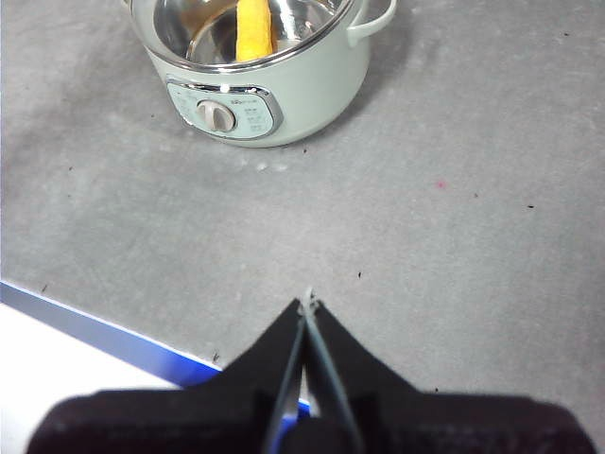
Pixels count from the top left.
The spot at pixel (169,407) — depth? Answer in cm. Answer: 5.5
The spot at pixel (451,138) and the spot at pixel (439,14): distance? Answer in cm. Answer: 19.6
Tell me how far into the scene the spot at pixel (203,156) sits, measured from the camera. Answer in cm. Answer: 51.5
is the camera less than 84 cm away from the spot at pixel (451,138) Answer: yes
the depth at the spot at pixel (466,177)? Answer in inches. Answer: 17.9
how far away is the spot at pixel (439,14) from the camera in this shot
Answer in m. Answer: 0.558
